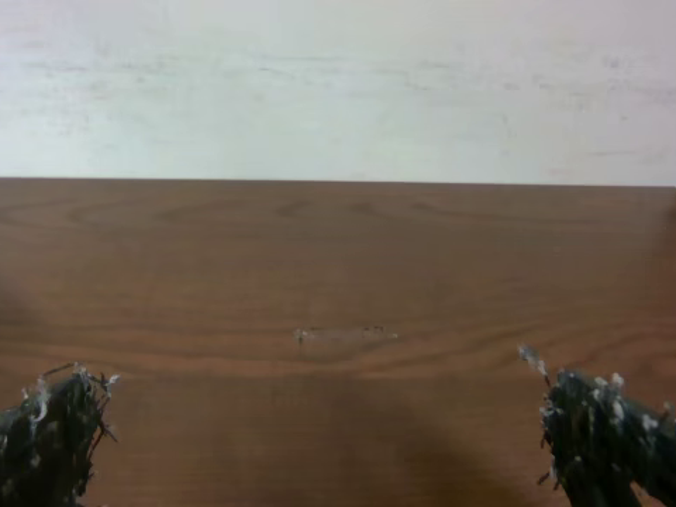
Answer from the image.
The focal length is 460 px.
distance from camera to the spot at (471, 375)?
The spot at (471, 375) has a depth from the camera of 338 mm.
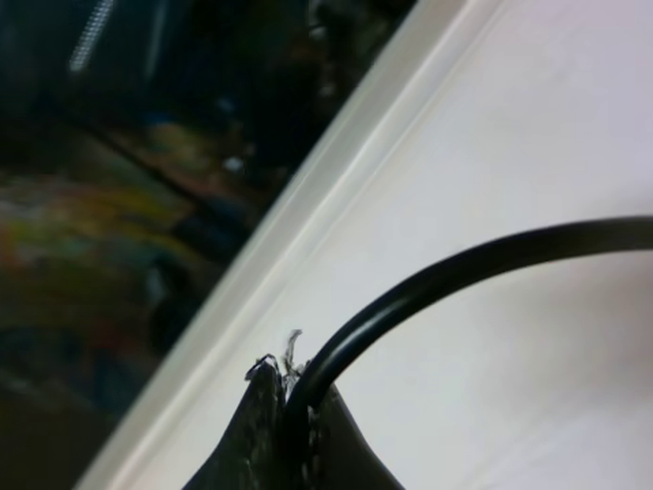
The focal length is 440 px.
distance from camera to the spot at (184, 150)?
The spot at (184, 150) has a depth from the camera of 2296 mm.
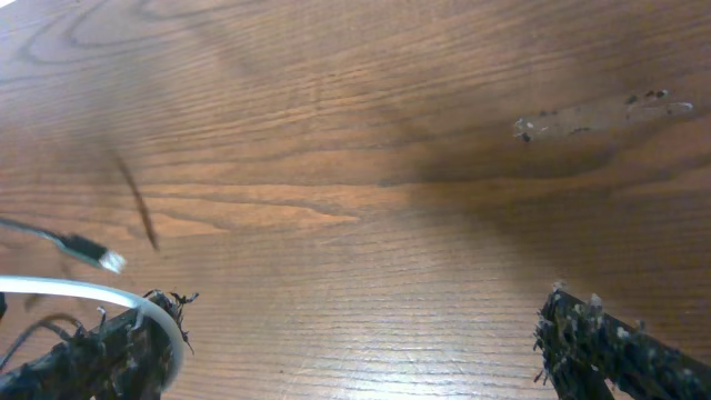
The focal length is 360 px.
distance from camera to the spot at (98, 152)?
The spot at (98, 152) has a depth from the camera of 344 mm.
